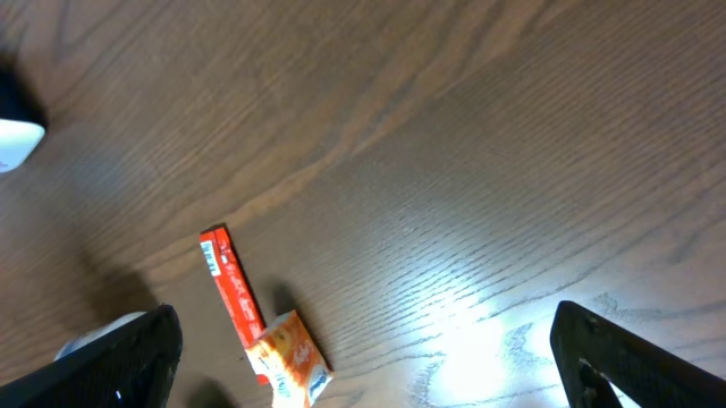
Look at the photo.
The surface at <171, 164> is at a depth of 340mm.
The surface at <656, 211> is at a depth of 238mm.
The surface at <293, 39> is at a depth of 281mm.
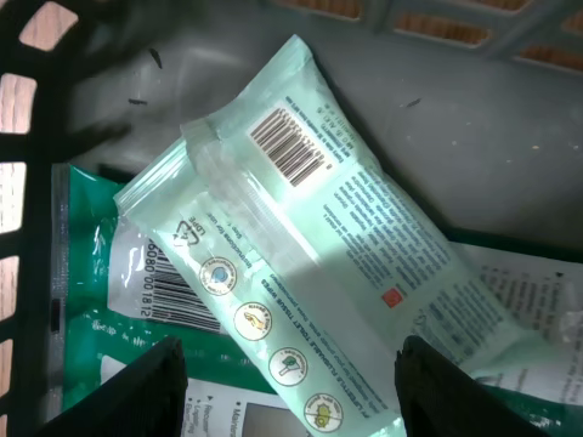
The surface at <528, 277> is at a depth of 141mm.
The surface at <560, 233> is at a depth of 142mm.
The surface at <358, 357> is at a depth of 128mm.
